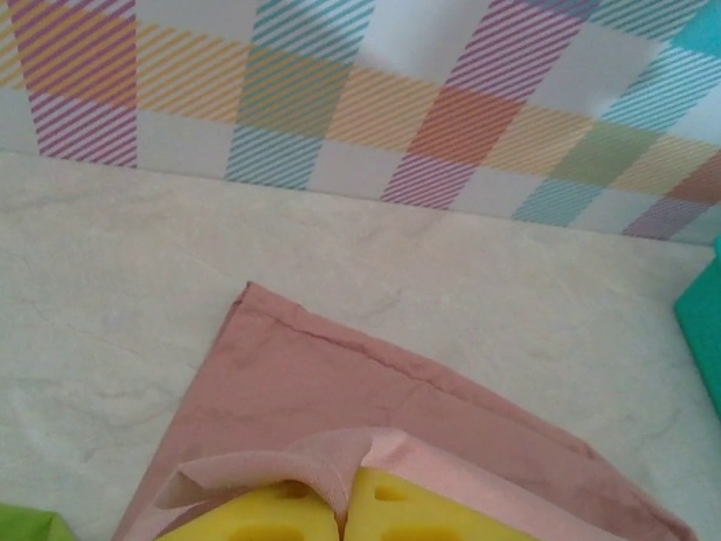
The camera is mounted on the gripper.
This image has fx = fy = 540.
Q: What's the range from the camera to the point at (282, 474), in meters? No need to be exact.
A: 0.08 meters
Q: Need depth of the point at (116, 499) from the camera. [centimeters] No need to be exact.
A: 38 centimeters
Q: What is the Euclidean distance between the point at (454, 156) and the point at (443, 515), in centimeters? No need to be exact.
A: 53 centimeters
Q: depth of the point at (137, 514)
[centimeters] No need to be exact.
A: 37 centimeters
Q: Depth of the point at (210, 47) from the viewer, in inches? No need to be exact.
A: 17 inches
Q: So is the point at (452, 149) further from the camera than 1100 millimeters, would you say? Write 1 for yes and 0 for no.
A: 0
